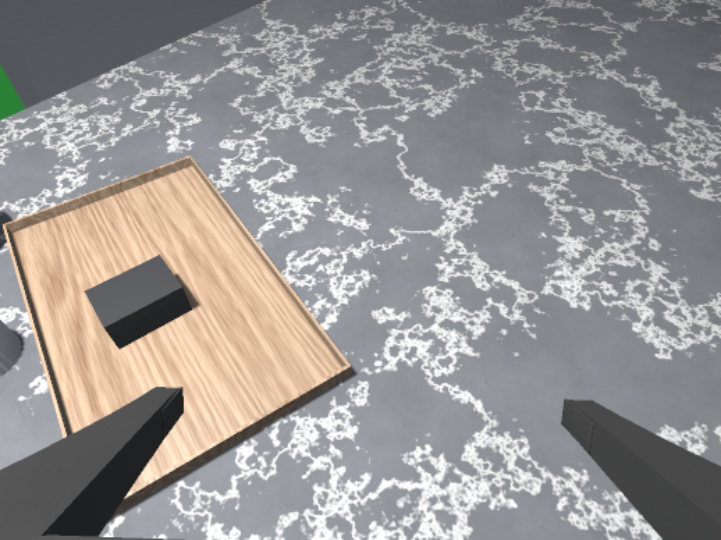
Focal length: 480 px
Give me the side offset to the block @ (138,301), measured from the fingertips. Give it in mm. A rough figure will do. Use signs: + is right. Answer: -169
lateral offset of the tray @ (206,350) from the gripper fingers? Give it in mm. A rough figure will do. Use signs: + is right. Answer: -117
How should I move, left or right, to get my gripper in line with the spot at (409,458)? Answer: right
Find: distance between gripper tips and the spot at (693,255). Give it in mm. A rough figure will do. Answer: 439
